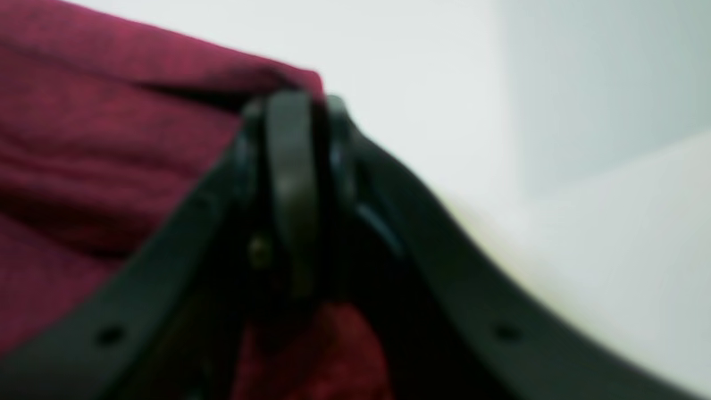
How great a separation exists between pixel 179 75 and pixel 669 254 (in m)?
0.164

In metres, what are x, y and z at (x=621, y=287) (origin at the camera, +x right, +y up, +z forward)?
(0.082, -0.027, 0.162)

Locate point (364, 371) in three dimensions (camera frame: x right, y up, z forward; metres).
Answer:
(0.002, -0.045, 0.133)

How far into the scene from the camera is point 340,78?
17.0 centimetres

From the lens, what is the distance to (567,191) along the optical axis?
0.551 ft

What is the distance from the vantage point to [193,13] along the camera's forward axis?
0.560 ft

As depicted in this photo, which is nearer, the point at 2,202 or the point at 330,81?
the point at 2,202

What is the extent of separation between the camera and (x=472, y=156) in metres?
0.168

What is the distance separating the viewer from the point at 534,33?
183 mm

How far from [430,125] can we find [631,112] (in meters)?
0.072

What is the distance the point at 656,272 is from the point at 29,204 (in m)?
0.191

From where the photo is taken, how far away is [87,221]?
0.436 ft

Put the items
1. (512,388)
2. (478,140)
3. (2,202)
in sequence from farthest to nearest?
(478,140) → (2,202) → (512,388)

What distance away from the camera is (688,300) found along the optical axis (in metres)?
0.163

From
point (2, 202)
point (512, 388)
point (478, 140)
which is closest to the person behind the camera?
point (512, 388)

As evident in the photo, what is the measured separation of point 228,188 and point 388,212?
1.17 inches

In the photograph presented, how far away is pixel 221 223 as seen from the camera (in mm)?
81

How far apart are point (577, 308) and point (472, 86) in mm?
80

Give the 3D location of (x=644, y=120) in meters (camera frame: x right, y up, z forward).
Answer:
(0.100, 0.028, 0.178)

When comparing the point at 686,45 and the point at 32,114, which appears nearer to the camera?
the point at 32,114

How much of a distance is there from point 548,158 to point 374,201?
10.4 cm

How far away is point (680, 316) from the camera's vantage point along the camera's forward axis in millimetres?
161

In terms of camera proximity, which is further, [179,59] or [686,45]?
[686,45]
